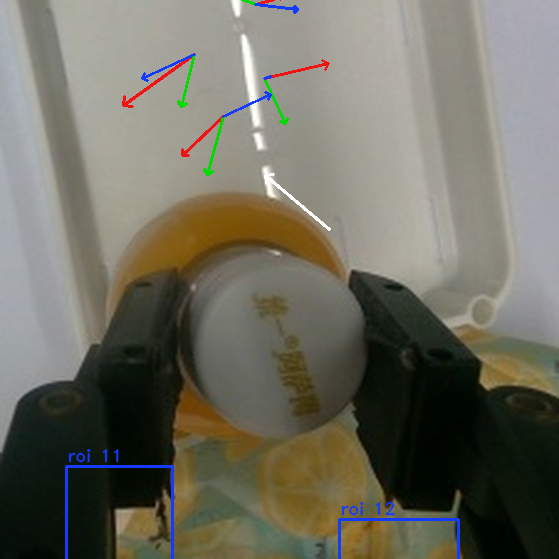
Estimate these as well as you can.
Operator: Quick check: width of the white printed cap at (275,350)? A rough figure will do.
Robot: I'd estimate 3 cm.
